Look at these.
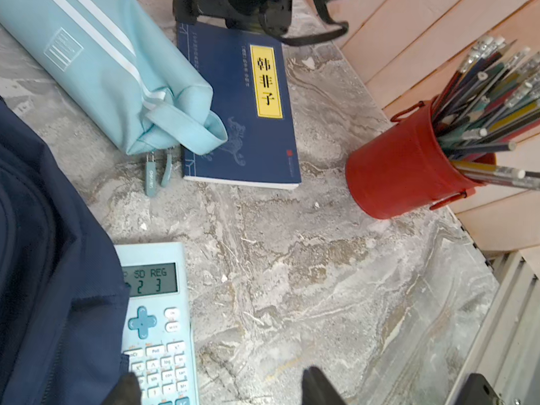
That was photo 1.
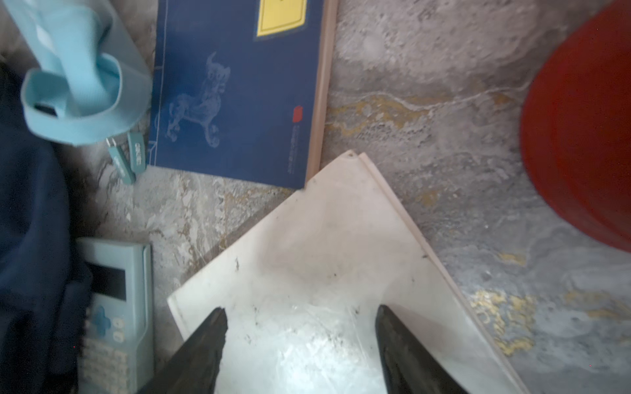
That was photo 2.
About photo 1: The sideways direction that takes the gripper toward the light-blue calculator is left.
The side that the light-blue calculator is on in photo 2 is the left.
